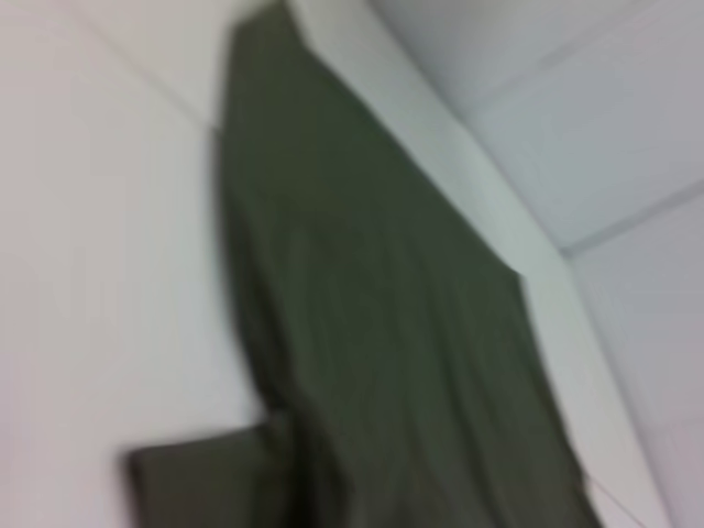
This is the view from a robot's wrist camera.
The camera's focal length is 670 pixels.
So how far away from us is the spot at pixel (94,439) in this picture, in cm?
23.1 centimetres
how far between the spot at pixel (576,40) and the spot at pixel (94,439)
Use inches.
38.0 inches
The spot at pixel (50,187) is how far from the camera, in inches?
10.8 inches
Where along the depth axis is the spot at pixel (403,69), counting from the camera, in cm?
92.5 centimetres
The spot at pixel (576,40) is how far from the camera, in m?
1.001 metres
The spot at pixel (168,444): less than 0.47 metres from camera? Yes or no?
yes
